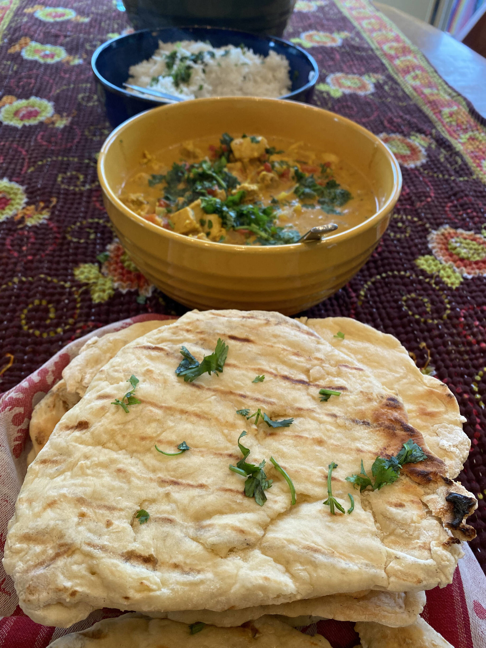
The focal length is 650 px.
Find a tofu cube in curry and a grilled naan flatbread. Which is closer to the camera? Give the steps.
Tofu cube in curry: at (198, 222), depth ≈ 51.0 cm
Grilled naan flatbread: at (208, 499), depth ≈ 35.7 cm
Compare the depths: 35.7 < 51.0
Closer: grilled naan flatbread
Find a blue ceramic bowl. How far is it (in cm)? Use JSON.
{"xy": [147, 44], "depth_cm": 75.4}
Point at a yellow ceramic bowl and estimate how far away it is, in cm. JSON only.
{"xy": [245, 263], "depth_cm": 44.6}
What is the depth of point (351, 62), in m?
0.907
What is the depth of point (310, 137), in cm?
61.7
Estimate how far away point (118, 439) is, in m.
0.378
